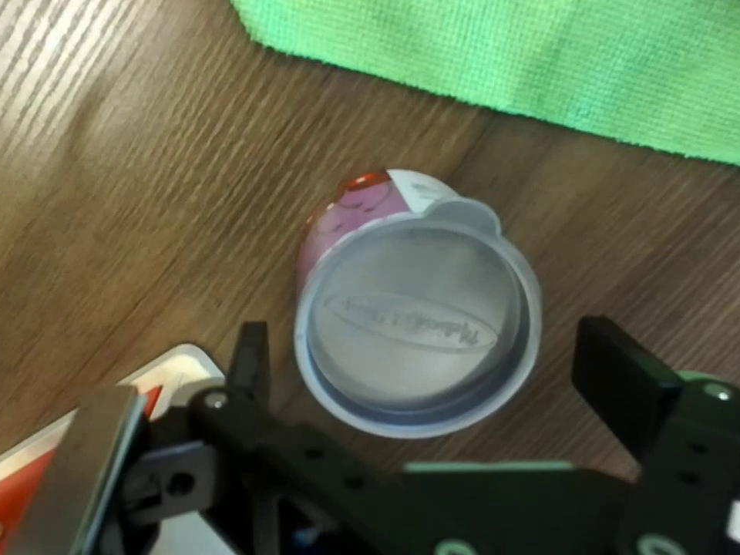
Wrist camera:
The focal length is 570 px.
Q1. Who is nearer to the camera, pixel column 390, row 44 or pixel column 650, row 364? Answer in a sentence.
A1. Pixel column 650, row 364 is the nearer one.

Q2. Which one's further back, pixel column 184, row 437 or the green cloth at pixel column 543, row 68? Tell me briefly.
A2. The green cloth at pixel column 543, row 68, I'd say.

Q3. What's the camera's distance to the faint lid lettering at pixel column 414, row 322? Answer in a sentence.
A3. I'd say 6.4 inches.

Q4. Tell me the distance between the camera and pixel column 358, row 142. Answer in a sentence.
A4. The camera is 7.4 inches from pixel column 358, row 142.

Q5. So how far is the green cloth at pixel column 543, row 68 from the faint lid lettering at pixel column 414, row 322? Tell me briefly.
A5. approx 3.5 inches

Q6. What distance is pixel column 406, row 59 from the camera at? Tell me briefly.
A6. Depth: 6.9 inches.

